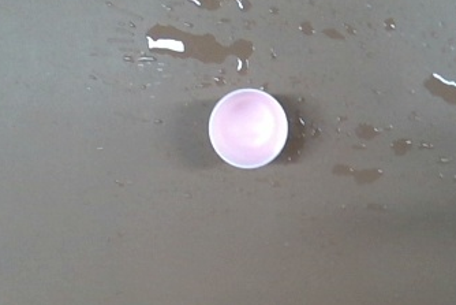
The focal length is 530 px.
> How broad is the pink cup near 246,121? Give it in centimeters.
7.6 cm.
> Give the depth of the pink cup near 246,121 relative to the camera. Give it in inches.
20.8 in.
